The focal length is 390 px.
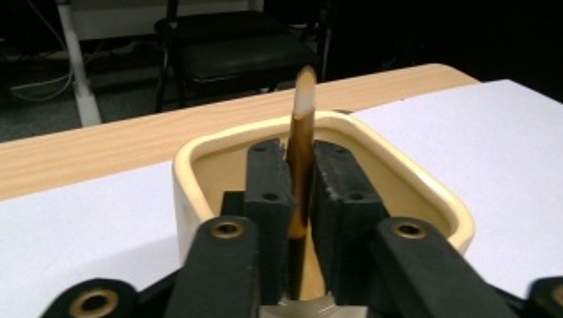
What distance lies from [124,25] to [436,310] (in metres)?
1.64

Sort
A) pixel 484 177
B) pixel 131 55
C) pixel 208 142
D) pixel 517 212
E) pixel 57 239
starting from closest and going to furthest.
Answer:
pixel 208 142 < pixel 57 239 < pixel 517 212 < pixel 484 177 < pixel 131 55

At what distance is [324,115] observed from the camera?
16.4 centimetres

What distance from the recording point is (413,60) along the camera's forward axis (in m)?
1.37

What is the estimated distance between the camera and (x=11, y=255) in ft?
0.71

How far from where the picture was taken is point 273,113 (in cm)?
41.1

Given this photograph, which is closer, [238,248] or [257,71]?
[238,248]

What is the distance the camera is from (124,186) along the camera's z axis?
275 mm

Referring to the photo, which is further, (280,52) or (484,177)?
(280,52)

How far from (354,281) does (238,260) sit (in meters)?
0.03

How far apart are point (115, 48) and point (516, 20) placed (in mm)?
1657

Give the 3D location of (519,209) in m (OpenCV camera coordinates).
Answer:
(0.184, 0.039, 0.300)

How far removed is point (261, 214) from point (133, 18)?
160.0cm

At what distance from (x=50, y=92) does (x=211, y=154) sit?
176.3 cm

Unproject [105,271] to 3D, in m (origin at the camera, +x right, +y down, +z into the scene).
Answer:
(-0.102, 0.065, 0.216)

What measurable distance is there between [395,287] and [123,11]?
1.61m

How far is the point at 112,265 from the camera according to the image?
0.721 ft

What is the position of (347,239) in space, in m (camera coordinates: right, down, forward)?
(0.014, 0.017, 0.082)

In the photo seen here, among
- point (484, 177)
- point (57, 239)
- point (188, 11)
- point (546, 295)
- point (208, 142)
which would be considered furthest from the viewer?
point (188, 11)

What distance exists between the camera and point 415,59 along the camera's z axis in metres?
1.37

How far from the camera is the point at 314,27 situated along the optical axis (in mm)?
1150

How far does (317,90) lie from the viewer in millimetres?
464

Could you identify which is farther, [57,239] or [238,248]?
[57,239]
